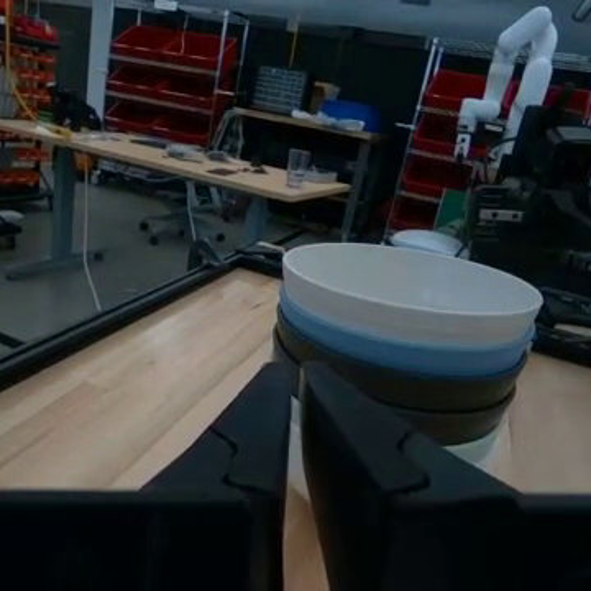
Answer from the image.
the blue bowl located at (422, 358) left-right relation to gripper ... right
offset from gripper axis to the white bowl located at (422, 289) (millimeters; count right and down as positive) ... (100, 56)
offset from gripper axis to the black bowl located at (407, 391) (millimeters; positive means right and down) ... (67, 78)
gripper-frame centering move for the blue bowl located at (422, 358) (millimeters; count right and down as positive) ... (73, 60)
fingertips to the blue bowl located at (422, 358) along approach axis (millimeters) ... 140
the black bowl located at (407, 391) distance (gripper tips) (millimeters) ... 172
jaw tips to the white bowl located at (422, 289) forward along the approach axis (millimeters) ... 235
